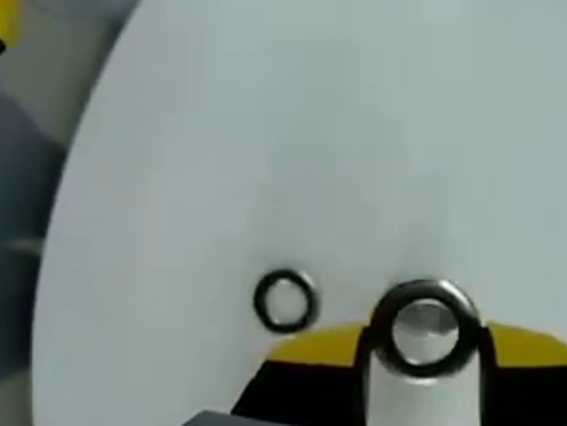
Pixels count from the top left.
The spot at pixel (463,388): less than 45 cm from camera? Yes.
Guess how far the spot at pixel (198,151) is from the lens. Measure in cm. ~23.0 cm.
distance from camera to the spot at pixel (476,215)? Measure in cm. ~19.7 cm.
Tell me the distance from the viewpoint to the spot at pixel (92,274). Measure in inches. ~9.1 in.
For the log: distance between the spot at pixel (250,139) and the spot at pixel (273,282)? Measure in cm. ~7.9 cm.
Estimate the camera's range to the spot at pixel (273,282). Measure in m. ~0.210 m.
